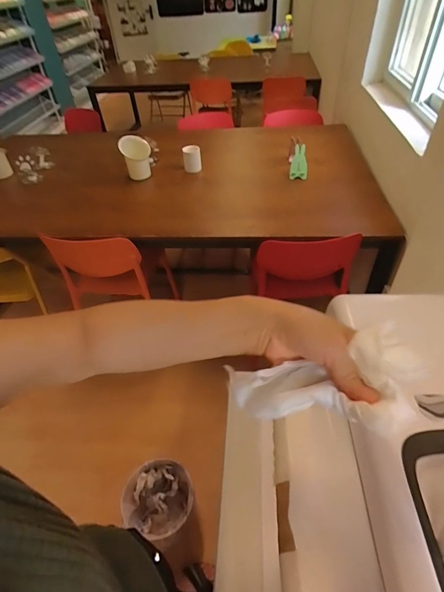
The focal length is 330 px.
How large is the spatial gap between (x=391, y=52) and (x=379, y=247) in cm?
115.9

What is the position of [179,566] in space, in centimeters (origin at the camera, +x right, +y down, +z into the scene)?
(-14.4, 91.1, 112.8)

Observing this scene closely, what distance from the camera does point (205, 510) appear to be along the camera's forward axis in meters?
1.298

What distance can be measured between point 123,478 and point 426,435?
1.403 m

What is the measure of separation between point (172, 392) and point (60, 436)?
1.782 feet

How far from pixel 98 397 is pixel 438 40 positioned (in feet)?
6.746

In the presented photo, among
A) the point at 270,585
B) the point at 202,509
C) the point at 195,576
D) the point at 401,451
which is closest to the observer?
the point at 401,451

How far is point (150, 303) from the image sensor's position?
1.239 ft

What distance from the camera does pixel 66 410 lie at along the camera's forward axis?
1.585 metres

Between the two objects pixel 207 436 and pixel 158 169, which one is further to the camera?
pixel 158 169

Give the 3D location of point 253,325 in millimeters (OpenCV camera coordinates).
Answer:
(31, 29, 330)

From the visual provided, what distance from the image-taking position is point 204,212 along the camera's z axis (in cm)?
151.9

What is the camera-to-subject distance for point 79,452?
149.3 centimetres

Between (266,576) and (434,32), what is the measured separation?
5.821 feet

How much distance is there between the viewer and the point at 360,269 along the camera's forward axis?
1.303 metres

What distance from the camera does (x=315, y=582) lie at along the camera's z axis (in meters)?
0.345

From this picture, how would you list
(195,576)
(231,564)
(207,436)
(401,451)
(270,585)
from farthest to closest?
1. (207,436)
2. (195,576)
3. (231,564)
4. (270,585)
5. (401,451)

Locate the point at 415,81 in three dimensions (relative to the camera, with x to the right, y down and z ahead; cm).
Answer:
(79.2, -87.6, 136.8)

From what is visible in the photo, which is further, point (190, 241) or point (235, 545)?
point (190, 241)

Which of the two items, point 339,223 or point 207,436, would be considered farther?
point 207,436

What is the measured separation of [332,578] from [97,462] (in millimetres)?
1382

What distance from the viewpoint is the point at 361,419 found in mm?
277

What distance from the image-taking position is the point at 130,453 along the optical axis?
4.844 ft
